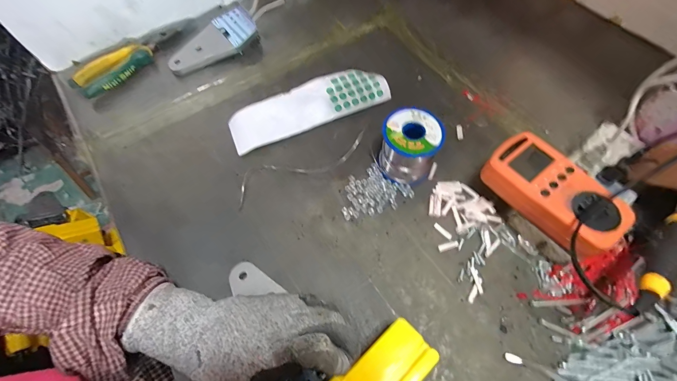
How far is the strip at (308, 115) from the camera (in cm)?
42.5
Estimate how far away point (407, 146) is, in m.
0.336
